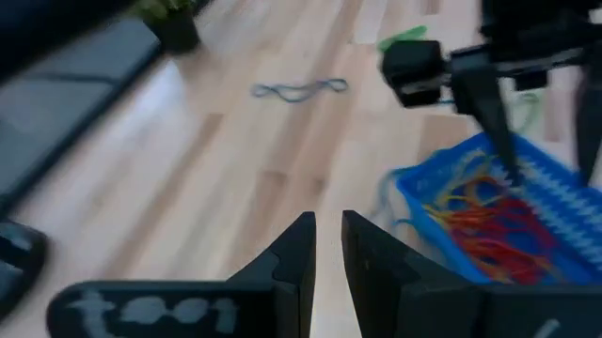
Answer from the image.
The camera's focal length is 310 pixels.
The camera sees the spot at pixel <158, 234> at a depth of three hundred thirty-nine millimetres.
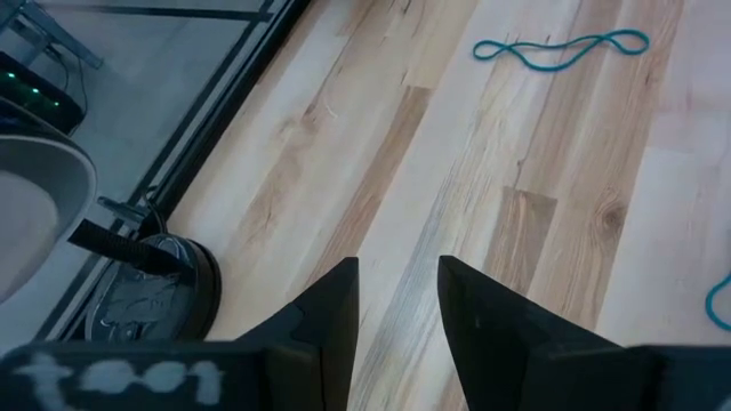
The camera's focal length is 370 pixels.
The camera sees the spot at pixel <326, 62> at a depth of four hundred twenty-six millimetres.
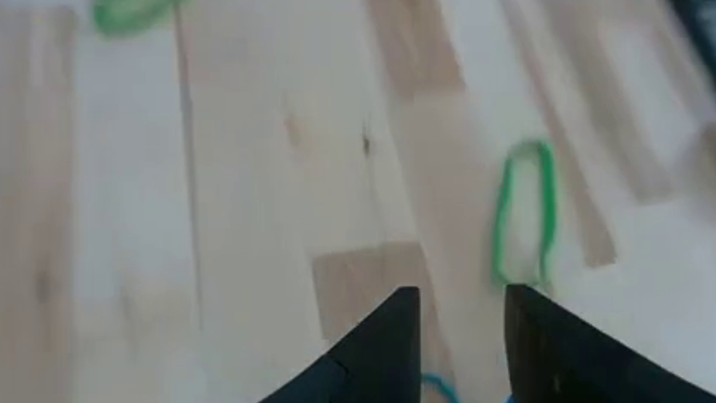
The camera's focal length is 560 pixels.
The camera sees the spot at pixel <371, 270> at a depth of two hundred twenty-nine millimetres.
